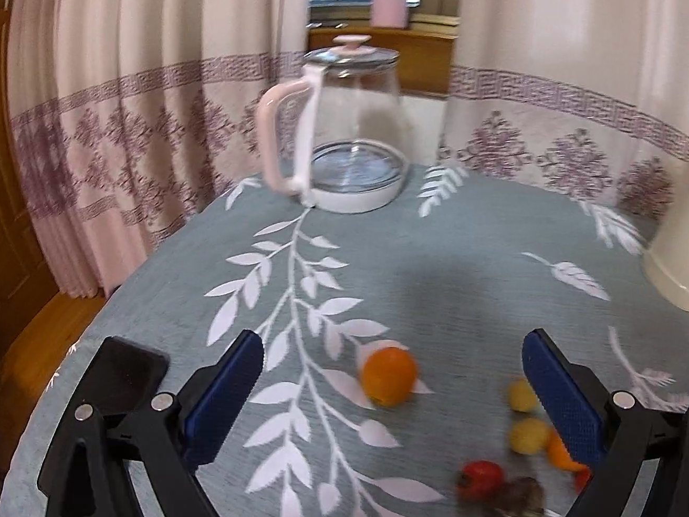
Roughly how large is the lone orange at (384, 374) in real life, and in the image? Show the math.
Actual size ~ 3.6 cm
Edge pixels: (362, 366), (414, 385)
Apparent size = sqrt((414 - 362)**2 + (385 - 366)**2) = 55 px
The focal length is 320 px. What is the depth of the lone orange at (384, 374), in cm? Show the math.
Depth = focal length * actual size / apparent size = 320 * 3.6 / 55 = 20.9 cm
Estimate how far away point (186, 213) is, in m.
0.649
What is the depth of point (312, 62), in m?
0.303
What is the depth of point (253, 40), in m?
0.448
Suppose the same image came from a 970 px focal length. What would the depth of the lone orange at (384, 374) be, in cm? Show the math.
Depth = focal length * actual size / apparent size = 970 * 3.6 / 55 = 63.5 cm
